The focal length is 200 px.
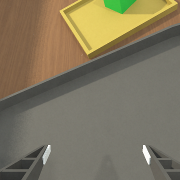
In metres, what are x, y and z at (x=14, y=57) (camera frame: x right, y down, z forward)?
(-0.123, -0.053, 0.326)

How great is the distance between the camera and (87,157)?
0.693ft

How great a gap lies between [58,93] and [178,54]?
0.16m

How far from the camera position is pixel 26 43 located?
1.097 ft

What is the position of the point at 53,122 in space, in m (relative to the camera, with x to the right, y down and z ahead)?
(-0.045, 0.040, 0.244)

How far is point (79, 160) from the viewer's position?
212mm

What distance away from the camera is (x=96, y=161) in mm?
207

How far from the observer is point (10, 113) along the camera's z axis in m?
0.27

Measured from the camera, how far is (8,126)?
260 mm

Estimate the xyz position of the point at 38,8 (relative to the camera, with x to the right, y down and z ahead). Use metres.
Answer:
(-0.096, -0.152, 0.372)

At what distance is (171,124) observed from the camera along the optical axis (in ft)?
0.66

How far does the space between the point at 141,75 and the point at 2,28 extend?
0.28 metres

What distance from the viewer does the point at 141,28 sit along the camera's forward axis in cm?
27.6

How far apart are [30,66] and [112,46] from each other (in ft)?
0.42

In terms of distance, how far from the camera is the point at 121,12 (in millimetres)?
297
